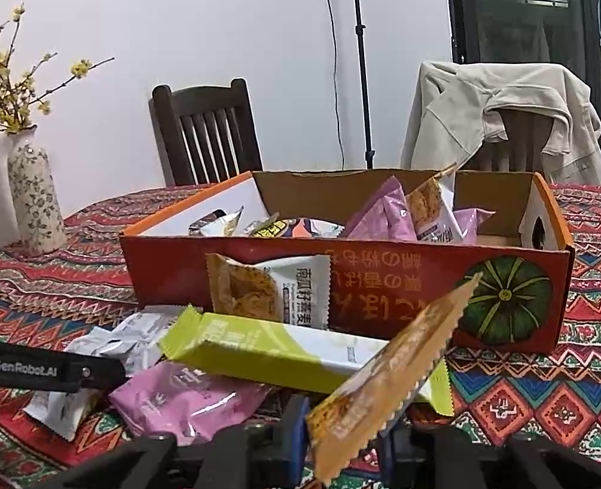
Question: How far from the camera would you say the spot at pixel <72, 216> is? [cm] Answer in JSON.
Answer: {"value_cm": 78.9}

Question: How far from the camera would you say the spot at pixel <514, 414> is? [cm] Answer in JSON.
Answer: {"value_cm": 19.5}

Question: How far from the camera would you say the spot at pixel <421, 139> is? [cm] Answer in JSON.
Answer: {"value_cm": 119.5}

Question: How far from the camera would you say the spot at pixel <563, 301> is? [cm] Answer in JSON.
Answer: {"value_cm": 22.1}

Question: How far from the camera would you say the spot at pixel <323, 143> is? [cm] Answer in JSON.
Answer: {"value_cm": 180.8}

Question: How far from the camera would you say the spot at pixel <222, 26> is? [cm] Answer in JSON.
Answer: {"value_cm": 120.9}

